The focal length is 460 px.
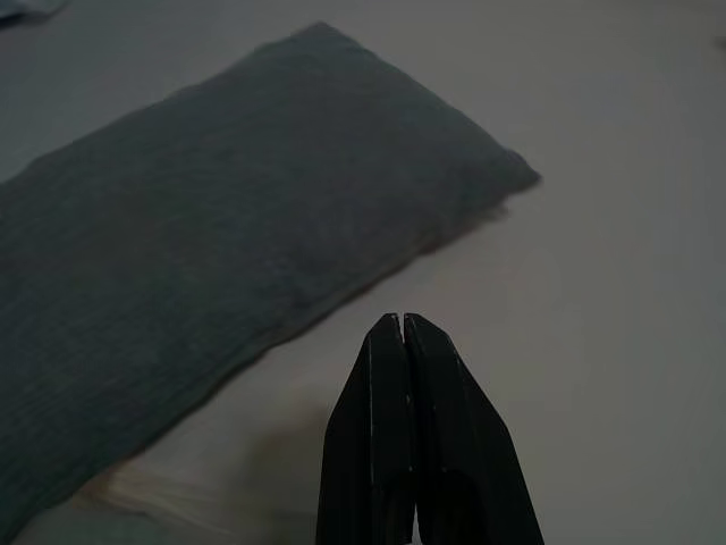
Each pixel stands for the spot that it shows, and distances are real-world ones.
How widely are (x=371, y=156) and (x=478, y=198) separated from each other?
89mm

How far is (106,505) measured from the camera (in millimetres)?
315

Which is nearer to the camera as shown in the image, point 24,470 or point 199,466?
point 24,470

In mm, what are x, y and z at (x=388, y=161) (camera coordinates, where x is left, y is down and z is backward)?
(-16, -70, -314)

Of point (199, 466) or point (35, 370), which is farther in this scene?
point (199, 466)

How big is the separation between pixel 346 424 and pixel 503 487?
2.5cm

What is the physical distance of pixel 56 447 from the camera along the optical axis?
22.9 centimetres

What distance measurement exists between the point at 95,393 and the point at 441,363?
0.724 ft

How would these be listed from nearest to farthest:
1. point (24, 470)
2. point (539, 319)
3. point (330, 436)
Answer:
1. point (330, 436)
2. point (24, 470)
3. point (539, 319)

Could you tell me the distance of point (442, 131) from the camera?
13.30 inches

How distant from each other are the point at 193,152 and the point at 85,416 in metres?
0.175

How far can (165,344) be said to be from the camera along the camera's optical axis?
248 millimetres

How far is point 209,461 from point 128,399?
90mm

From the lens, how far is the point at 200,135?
324 millimetres

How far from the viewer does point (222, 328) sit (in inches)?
10.37

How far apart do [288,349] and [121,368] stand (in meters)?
0.132

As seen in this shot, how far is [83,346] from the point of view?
23.7 centimetres

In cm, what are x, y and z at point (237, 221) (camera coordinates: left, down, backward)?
(7.6, -2.6, -27.7)

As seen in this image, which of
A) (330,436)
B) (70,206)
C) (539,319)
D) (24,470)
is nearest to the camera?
(330,436)

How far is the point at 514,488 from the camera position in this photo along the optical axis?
64mm

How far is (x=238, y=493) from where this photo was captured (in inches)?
11.75

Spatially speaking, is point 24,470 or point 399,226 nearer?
point 24,470

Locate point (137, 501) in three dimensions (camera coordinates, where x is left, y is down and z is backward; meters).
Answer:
(0.157, 0.164, -0.316)
